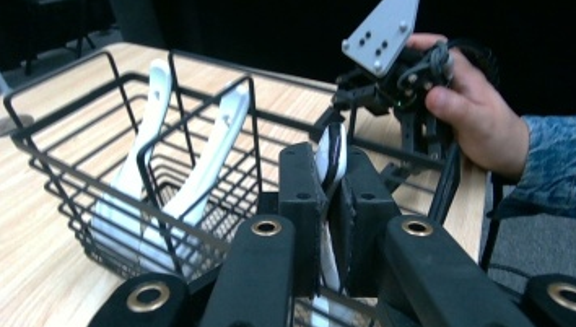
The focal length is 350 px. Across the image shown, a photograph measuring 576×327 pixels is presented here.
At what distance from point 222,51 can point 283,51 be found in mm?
293

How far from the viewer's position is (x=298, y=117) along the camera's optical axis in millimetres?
419

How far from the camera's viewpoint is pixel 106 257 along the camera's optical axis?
0.229 m

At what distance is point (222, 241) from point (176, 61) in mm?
502

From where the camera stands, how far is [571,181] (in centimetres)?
29.1

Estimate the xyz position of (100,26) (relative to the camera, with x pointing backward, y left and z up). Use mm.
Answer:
(-2315, 1226, 891)

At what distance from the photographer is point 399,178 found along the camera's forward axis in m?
0.297

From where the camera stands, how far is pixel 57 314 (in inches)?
9.42

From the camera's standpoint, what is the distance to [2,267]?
27.0 centimetres

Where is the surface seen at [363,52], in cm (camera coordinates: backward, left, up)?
(-27.1, -5.8, 8.5)

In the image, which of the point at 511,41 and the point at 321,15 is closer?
the point at 511,41

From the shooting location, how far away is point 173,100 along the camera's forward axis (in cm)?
44.8

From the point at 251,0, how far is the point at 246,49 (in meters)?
0.170

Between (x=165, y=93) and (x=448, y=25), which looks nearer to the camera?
(x=165, y=93)

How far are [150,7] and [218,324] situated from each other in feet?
5.085

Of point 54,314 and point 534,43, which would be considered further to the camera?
point 534,43

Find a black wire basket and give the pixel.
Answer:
(111, 137)

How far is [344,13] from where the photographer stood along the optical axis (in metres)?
0.959
